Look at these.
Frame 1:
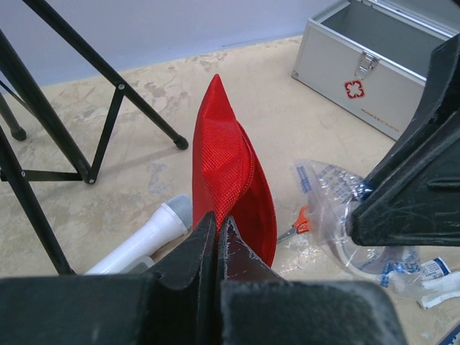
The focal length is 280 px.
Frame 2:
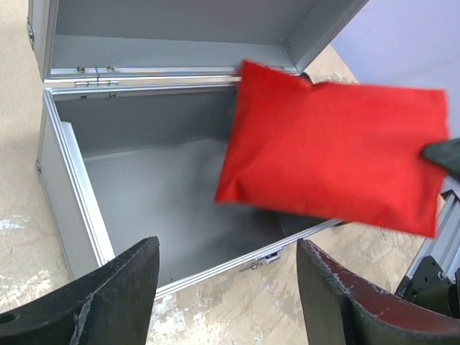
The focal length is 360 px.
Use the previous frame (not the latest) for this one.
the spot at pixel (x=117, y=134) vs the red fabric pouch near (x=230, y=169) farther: The spot at pixel (x=117, y=134)
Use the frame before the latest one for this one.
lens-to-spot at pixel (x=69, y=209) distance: 380 millimetres
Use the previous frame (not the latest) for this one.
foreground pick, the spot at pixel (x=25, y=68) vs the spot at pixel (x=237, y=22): The spot at pixel (x=25, y=68)
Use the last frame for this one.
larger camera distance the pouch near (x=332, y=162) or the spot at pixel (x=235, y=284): The spot at pixel (x=235, y=284)
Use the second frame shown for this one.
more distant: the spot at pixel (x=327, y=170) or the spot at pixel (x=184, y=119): The spot at pixel (x=184, y=119)
